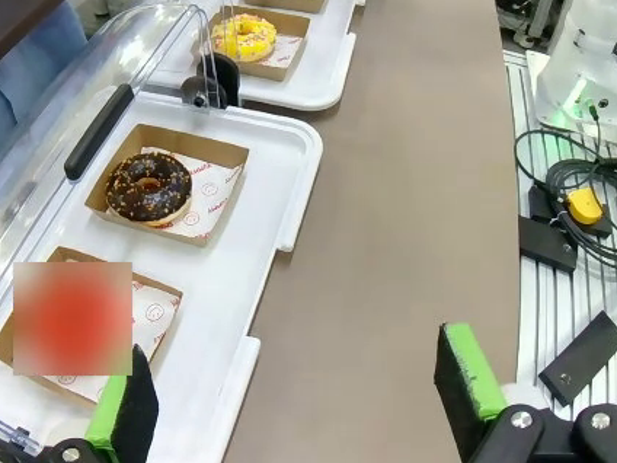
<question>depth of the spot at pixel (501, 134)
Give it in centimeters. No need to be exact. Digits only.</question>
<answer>67</answer>
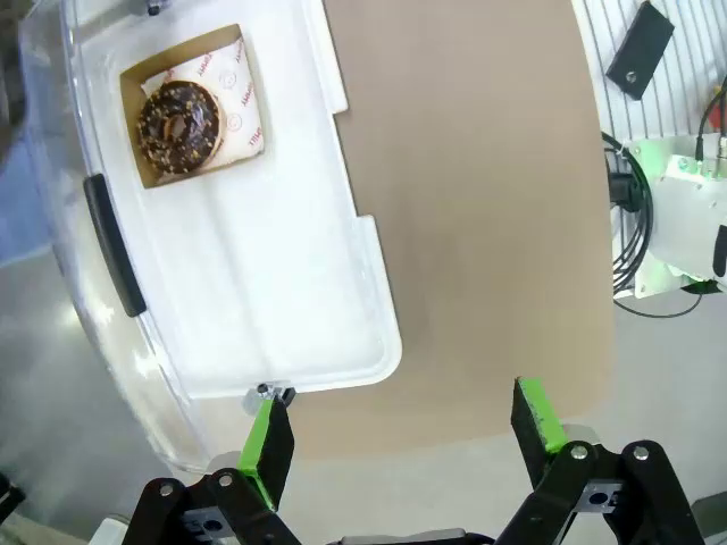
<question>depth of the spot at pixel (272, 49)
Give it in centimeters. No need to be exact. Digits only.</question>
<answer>34</answer>
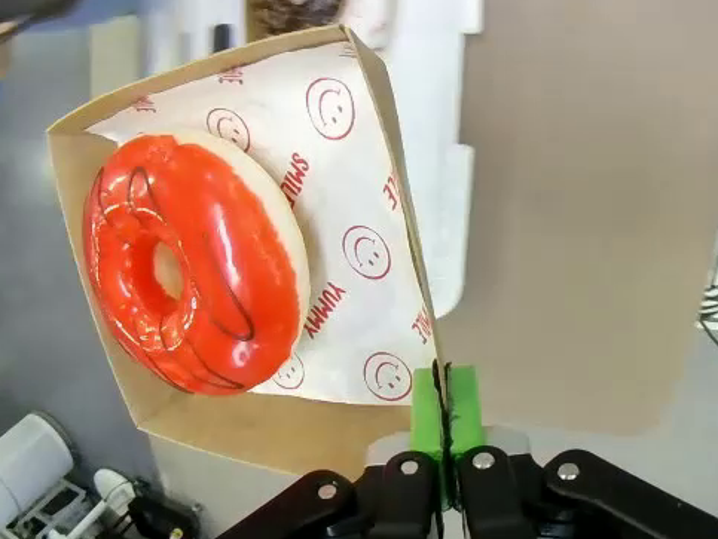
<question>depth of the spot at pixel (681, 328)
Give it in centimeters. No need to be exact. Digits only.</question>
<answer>48</answer>
